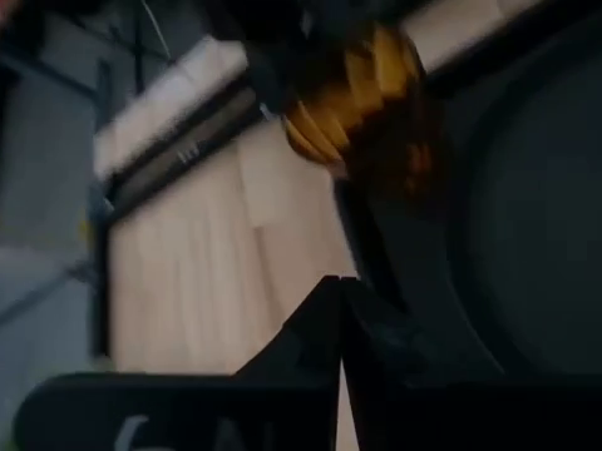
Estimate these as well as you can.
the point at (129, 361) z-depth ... 47.1 centimeters
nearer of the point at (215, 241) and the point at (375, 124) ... The point at (375, 124)
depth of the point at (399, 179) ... 27.5 centimeters
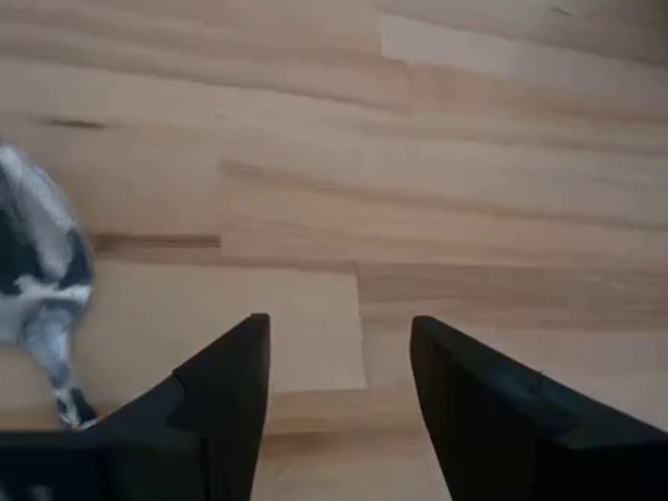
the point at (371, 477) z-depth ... 16.5 centimeters
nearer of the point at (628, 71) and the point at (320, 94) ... The point at (320, 94)
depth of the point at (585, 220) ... 23.1 centimeters
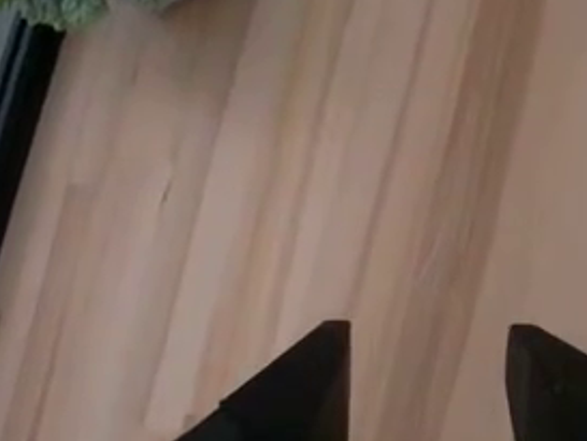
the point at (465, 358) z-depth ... 25.3 centimeters
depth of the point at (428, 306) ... 26.6 centimeters
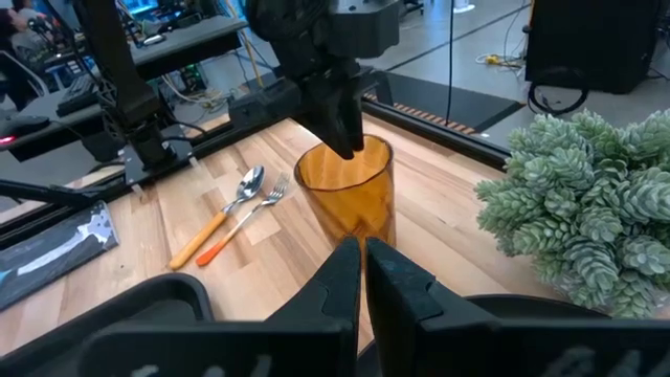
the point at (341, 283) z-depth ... 7.2 centimeters
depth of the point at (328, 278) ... 7.5 centimeters
